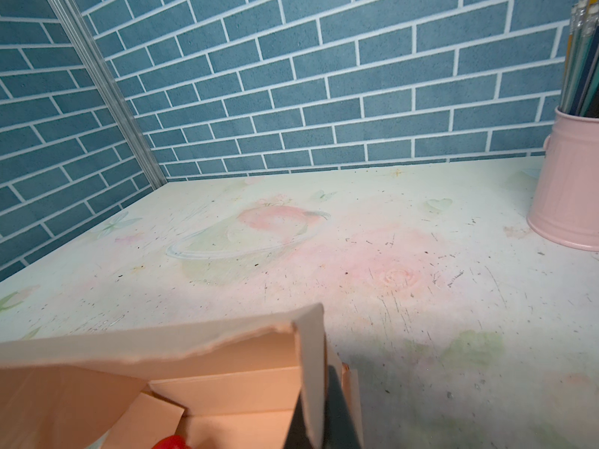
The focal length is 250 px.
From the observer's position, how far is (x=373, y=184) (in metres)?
0.465

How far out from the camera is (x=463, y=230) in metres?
0.301

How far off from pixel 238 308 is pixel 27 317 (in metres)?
0.329

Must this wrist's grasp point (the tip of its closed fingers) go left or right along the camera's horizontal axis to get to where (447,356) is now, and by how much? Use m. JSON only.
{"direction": "right", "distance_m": 0.111}

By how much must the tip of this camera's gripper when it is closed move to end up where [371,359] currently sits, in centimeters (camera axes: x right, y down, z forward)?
(5.3, 5.0, 10.8)

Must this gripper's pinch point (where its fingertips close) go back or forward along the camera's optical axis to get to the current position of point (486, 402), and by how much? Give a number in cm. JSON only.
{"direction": "forward", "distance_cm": 6.4}

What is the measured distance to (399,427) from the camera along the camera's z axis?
158 mm

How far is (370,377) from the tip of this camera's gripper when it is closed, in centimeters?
12.4

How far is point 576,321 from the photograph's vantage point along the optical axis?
7.13 inches

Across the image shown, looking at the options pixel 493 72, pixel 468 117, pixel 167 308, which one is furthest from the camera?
pixel 468 117

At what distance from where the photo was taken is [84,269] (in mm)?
462

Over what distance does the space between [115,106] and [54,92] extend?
0.113 meters

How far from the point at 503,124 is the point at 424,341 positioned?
1.346ft

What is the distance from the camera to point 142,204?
2.248ft

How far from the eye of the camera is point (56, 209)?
0.618 m

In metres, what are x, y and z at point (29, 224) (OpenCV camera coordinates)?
(-0.564, 0.002, 0.577)

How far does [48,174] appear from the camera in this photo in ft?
1.998

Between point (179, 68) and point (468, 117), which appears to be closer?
point (468, 117)

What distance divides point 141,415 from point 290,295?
15.3cm

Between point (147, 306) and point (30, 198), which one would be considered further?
point (30, 198)

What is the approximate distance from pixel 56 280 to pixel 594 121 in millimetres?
722

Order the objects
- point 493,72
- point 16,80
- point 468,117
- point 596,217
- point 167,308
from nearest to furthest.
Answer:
point 596,217 < point 167,308 < point 493,72 < point 468,117 < point 16,80

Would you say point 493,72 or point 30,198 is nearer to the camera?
point 493,72

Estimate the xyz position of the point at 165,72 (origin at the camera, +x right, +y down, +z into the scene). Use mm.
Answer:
(-309, -330, 630)

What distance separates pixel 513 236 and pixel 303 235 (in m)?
0.261

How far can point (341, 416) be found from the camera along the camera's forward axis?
6.7 centimetres

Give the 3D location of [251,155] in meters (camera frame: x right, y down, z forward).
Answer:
(-0.117, -0.160, 0.654)
